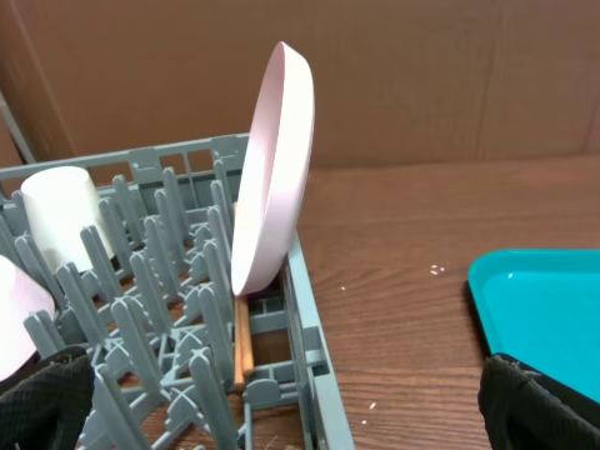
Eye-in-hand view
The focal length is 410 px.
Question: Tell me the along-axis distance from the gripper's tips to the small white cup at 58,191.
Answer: 26.1 centimetres

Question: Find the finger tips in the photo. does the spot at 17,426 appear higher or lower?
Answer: lower

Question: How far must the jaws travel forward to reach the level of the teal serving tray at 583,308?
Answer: 18.8 centimetres

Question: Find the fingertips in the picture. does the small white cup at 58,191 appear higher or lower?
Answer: higher

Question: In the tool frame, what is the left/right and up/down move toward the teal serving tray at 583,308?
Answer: right by 23.3 centimetres, down by 12.6 centimetres

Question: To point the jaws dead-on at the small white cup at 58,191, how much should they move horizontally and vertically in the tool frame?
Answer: left by 20.3 centimetres, down by 5.7 centimetres

